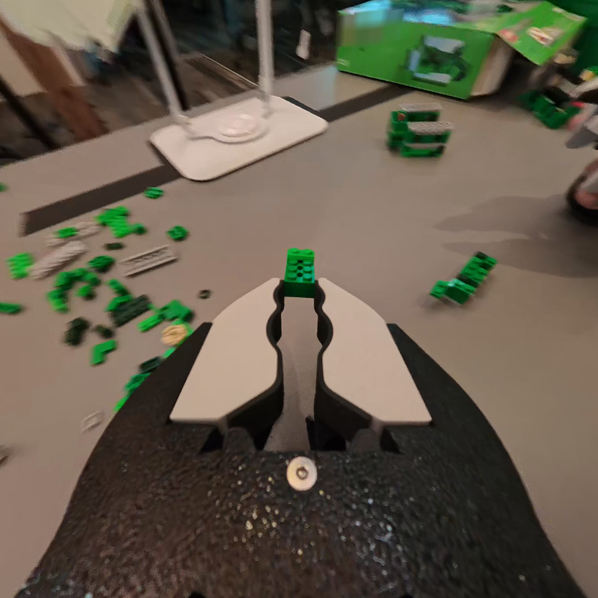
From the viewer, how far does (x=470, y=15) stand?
0.382 meters

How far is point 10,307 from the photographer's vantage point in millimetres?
216

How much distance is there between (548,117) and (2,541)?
2.198ft

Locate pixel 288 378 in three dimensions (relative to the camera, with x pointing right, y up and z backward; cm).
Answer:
(-0.7, -5.7, -17.9)

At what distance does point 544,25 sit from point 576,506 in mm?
597

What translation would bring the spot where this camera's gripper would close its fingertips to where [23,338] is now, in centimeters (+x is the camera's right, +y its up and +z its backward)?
(-22.6, -4.1, -6.1)

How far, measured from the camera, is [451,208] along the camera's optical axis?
267 millimetres

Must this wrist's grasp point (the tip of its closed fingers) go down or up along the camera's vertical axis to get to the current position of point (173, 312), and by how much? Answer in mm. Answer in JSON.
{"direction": "down", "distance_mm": 21}

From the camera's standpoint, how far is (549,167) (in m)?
0.297

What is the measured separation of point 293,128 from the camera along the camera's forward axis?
0.371 m

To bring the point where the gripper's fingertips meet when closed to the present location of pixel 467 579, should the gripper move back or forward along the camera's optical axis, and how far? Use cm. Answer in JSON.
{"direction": "back", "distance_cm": 10.6}

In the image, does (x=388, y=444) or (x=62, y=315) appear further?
(x=62, y=315)

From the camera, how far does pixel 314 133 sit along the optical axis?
14.20 inches

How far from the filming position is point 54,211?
295 mm

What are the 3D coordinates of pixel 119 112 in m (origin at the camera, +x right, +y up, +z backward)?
(-1.488, 1.547, -2.082)

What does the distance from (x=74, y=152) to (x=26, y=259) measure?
223 millimetres

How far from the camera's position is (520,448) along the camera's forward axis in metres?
0.149

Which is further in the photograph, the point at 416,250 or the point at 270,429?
the point at 416,250

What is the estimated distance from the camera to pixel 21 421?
171 millimetres

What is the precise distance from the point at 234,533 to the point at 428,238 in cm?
26.5

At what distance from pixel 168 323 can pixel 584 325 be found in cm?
32.4

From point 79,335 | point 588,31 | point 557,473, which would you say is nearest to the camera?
point 557,473

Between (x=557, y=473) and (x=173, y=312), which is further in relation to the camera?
(x=173, y=312)

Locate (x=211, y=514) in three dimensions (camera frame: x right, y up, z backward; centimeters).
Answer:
(-1.5, -3.8, -4.4)

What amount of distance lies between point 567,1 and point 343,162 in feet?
1.621

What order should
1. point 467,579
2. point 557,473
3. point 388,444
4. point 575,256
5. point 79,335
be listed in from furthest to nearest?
point 575,256, point 79,335, point 557,473, point 388,444, point 467,579

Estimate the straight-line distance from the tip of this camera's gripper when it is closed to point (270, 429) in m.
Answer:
0.096
